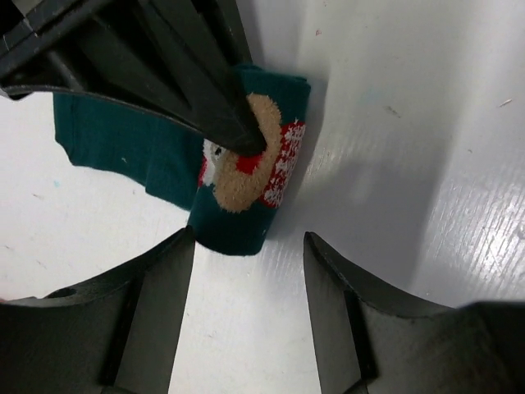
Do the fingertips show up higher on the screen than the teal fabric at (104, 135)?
no
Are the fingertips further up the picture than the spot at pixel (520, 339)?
yes
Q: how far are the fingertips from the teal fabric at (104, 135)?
13 centimetres
